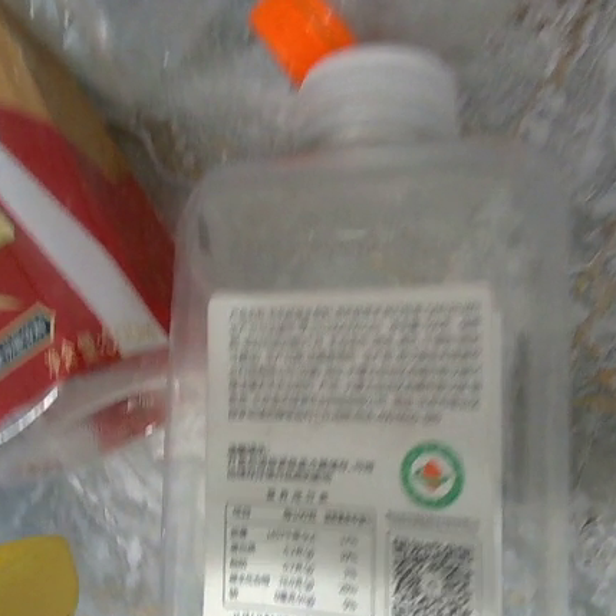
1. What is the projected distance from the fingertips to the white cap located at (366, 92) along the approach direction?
7.1cm
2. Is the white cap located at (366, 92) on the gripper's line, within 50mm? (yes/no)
no
